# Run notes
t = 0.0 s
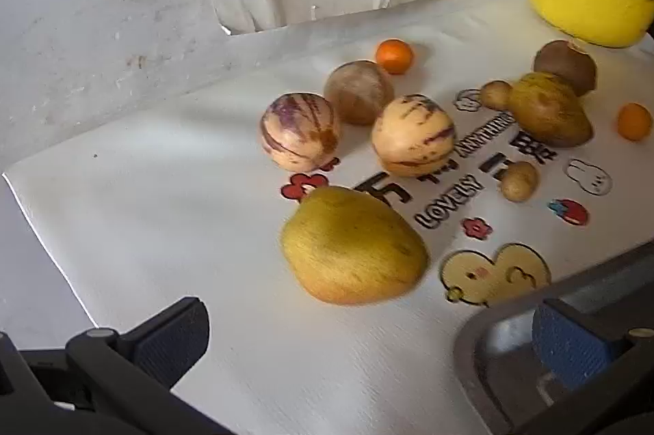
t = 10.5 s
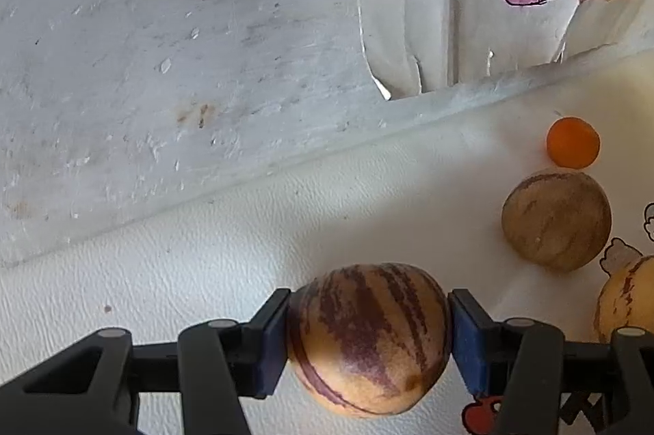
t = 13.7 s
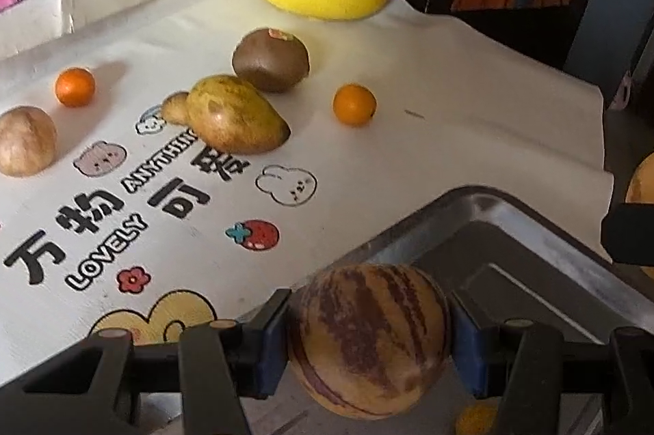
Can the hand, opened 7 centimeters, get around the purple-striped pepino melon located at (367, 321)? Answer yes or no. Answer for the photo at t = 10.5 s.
yes
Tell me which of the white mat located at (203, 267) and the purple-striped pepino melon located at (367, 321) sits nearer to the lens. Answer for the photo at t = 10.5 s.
The purple-striped pepino melon.
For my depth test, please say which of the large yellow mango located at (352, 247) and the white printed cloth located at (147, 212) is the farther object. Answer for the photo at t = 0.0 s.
The more distant is the white printed cloth.
